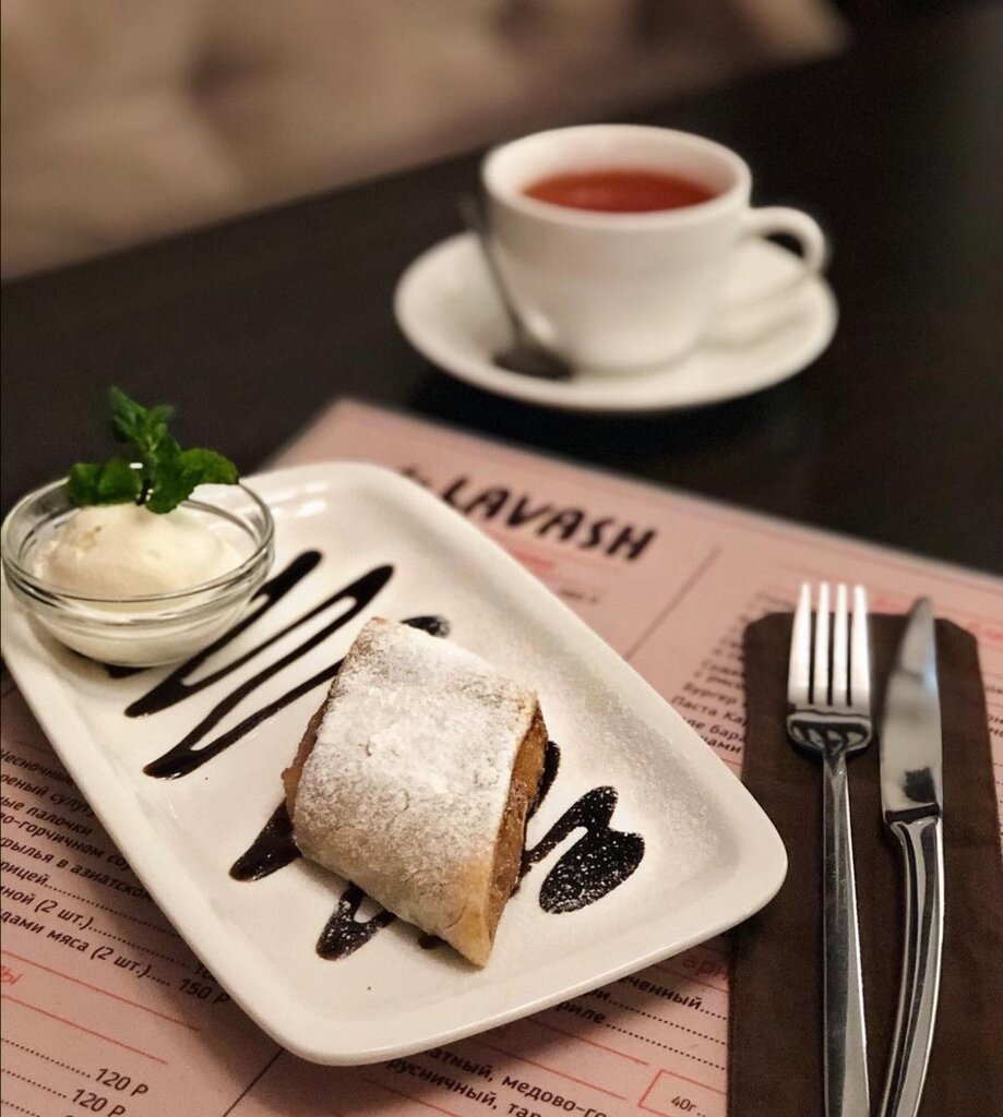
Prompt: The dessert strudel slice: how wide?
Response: 59 millimetres

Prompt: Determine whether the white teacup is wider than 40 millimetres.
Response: yes

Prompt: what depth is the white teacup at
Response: 622 millimetres

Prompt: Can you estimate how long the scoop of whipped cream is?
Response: 51 millimetres

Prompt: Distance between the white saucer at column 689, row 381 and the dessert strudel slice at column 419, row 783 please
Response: 249 millimetres

